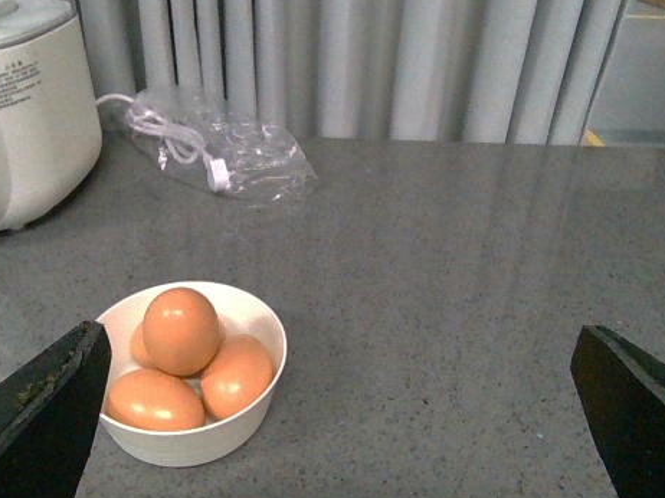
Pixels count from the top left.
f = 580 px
The end effector reaches the bowl @ (184, 442) with its fingertips after moving 0.058 m left, 0.174 m down and 0.114 m forward.
